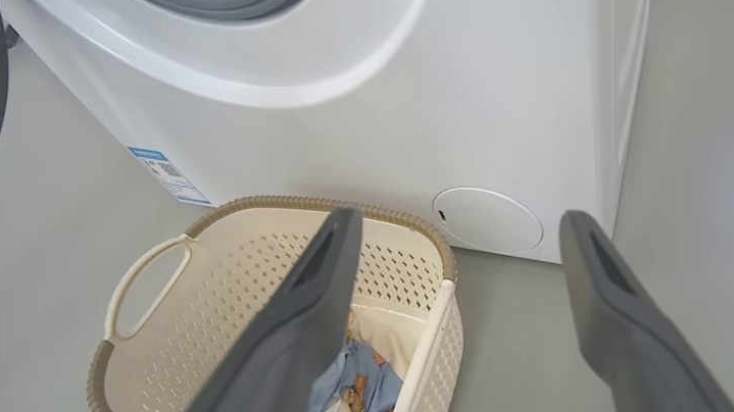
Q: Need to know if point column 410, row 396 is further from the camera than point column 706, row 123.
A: No
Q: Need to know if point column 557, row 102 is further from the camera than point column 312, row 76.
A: No
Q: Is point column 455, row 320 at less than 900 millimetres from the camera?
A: Yes
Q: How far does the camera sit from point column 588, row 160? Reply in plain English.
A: 342 millimetres from the camera.
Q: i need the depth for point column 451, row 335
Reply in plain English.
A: It's 379 millimetres away.
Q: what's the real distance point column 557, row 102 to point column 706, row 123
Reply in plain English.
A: Looks like 343 millimetres.
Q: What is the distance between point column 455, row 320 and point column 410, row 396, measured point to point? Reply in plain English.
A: approx 84 millimetres
